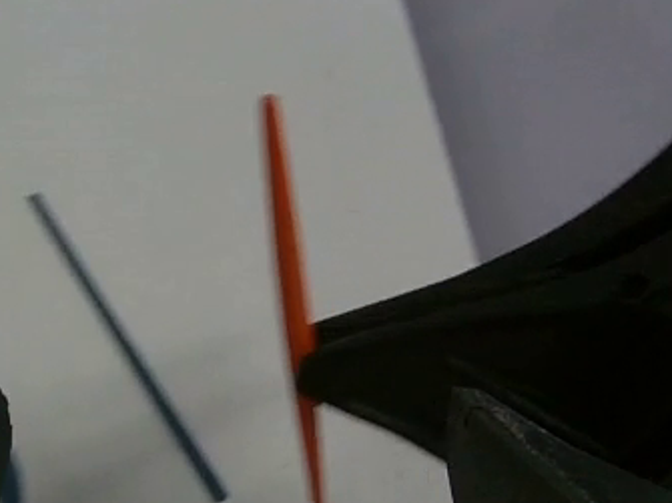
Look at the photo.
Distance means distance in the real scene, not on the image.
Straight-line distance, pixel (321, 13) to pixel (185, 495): 39.8 centimeters.
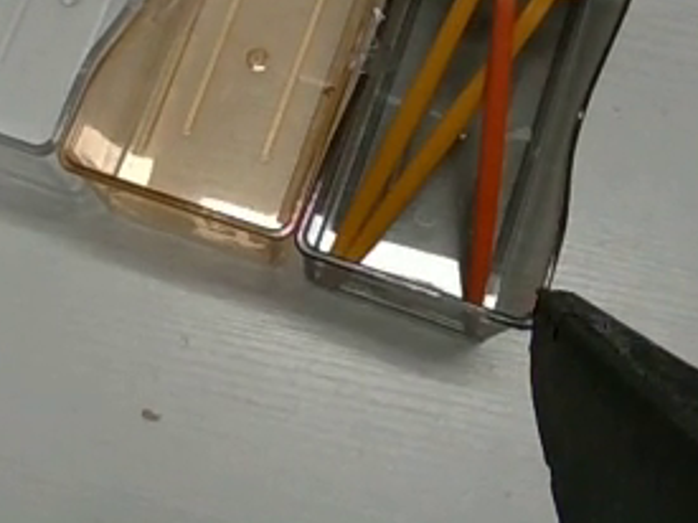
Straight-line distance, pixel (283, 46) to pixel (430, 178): 8.0 centimeters.
